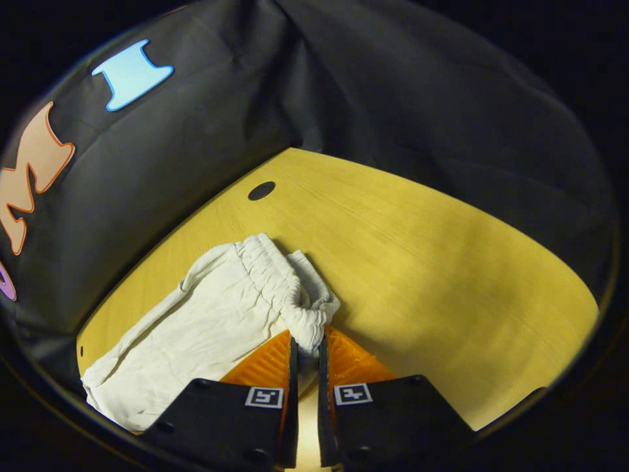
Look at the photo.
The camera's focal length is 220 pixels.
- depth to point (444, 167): 328 mm
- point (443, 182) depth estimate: 343 mm
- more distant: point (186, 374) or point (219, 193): point (219, 193)
